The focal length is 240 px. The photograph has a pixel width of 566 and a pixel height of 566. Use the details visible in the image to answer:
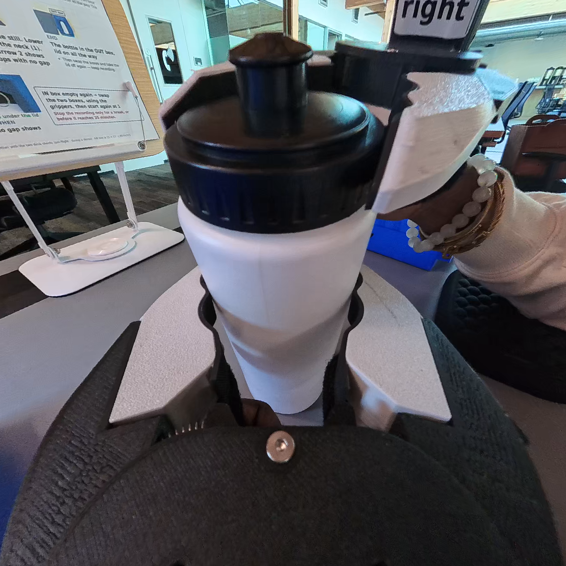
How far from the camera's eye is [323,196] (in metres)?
0.06

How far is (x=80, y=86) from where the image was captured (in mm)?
325

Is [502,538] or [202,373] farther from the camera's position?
[202,373]

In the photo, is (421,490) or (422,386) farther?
(422,386)

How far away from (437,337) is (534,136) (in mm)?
2213

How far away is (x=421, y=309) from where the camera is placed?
0.978 feet

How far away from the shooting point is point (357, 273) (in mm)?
94

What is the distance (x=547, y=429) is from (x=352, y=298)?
0.734 ft

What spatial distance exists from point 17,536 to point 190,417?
33 millimetres

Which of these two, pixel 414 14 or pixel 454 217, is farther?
pixel 454 217

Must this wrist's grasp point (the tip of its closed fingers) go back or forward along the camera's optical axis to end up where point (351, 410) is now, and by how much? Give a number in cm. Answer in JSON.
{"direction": "back", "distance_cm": 8.5}

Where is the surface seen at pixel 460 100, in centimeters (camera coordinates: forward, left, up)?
(6.7, -5.0, 5.2)

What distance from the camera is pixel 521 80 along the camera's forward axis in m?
4.69

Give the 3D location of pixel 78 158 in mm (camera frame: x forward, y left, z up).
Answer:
(319, 275, 167)

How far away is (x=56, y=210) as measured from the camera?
57.42 inches

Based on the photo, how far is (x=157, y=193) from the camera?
3.07 metres

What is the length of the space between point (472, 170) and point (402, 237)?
207mm

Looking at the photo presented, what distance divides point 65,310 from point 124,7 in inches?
209.76

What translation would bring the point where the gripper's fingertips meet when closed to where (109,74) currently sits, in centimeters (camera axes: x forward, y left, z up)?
(20.6, 25.4, 29.7)

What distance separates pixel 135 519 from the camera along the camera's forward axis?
40 millimetres

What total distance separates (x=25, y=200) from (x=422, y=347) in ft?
5.89

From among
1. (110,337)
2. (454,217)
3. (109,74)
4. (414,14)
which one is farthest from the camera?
(109,74)

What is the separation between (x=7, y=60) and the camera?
272 millimetres

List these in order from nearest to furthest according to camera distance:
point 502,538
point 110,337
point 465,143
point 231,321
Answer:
1. point 502,538
2. point 465,143
3. point 231,321
4. point 110,337

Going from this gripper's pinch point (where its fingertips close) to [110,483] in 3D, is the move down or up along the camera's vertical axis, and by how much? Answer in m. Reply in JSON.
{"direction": "down", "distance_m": 0.047}

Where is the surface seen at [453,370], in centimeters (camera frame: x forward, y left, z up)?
(6.9, -4.9, -2.5)

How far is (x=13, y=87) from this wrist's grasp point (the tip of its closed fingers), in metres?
0.40
